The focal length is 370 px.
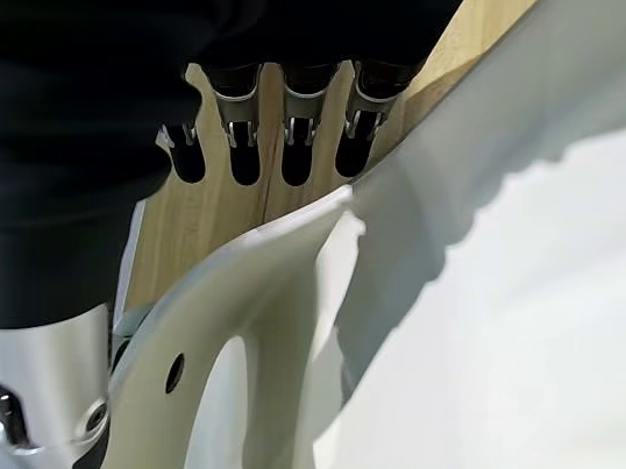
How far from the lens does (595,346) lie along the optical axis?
147 millimetres

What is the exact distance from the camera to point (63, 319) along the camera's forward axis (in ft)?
0.191

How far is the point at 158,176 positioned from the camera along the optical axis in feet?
0.201

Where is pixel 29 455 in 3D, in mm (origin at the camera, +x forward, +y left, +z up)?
(65, 54, -43)

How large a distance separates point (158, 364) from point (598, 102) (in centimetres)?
18.5

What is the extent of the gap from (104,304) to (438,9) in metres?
0.088

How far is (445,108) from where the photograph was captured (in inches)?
6.10

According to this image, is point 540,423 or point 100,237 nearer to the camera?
point 100,237

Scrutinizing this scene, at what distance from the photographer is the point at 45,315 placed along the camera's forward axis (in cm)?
5.6

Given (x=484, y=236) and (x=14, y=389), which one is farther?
(x=484, y=236)

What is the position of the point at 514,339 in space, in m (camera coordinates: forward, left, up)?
(0.153, -0.079, -0.041)

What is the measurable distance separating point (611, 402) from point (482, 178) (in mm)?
94

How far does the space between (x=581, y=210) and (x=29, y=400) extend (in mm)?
182

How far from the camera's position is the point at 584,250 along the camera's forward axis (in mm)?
151

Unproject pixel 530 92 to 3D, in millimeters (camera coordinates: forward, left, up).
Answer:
(152, -83, 55)

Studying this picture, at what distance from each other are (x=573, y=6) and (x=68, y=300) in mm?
188

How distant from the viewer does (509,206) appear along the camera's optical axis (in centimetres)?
15.8

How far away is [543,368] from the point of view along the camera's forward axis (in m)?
0.150

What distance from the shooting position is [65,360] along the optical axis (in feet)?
0.201

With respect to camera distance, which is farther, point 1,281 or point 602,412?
point 602,412

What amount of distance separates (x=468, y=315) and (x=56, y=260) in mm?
150
